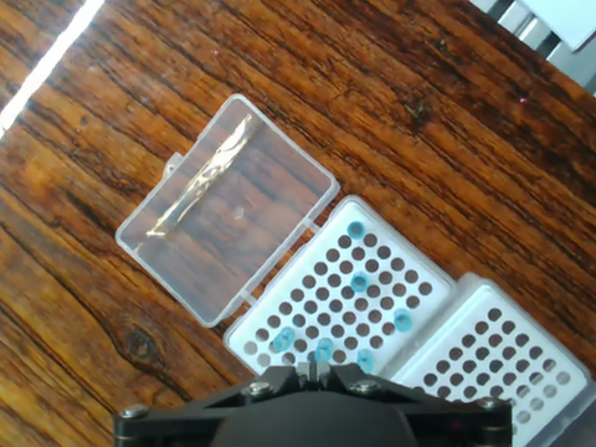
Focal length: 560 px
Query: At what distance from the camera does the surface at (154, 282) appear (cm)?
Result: 39.1 centimetres
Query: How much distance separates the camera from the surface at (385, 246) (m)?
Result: 0.317 metres
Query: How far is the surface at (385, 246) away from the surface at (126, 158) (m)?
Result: 0.190 metres
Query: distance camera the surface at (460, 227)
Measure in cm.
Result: 36.6 centimetres
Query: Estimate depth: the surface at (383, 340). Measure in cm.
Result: 32.0 centimetres
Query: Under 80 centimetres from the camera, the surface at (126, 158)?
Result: yes
